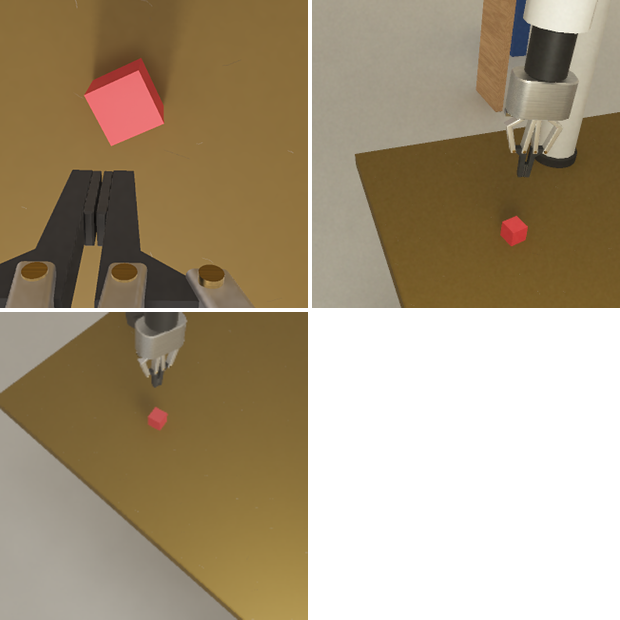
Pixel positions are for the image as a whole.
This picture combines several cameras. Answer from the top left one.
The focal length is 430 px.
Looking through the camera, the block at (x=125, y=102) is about 0.205 meters away.
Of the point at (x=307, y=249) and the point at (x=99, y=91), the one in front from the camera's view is the point at (x=99, y=91).
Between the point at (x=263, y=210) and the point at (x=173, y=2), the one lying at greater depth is the point at (x=263, y=210).
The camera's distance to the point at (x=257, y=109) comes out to 0.236 meters.
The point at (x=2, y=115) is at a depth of 0.239 meters.
